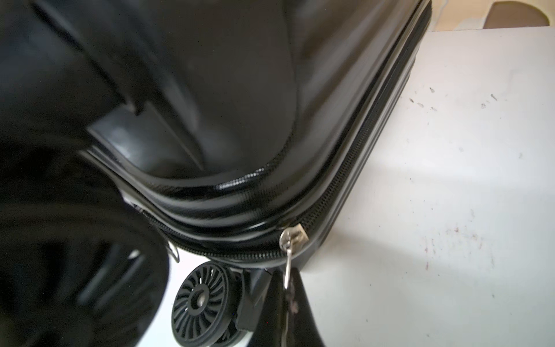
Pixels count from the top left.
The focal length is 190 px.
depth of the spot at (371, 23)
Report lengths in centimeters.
11 cm
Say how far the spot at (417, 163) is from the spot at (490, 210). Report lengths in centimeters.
7 cm
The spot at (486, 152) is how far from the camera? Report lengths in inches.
9 in
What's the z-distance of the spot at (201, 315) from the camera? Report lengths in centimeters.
15 cm
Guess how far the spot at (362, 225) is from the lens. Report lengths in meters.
0.20 m
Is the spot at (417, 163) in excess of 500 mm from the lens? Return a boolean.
false
